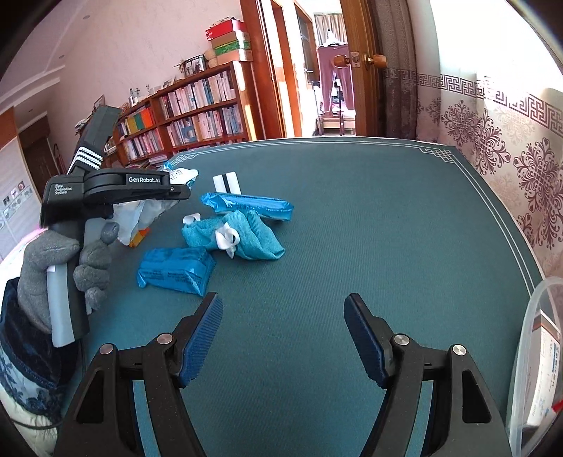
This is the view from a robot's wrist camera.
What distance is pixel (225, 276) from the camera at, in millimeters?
approx. 210 millimeters

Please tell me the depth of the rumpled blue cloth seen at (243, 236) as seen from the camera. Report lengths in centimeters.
approx. 18.1 centimeters

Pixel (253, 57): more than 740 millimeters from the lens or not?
yes

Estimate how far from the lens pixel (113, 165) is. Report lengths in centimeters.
approx. 177.2 centimeters

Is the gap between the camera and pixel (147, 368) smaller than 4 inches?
yes

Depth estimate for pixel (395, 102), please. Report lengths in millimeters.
approx. 704 millimeters

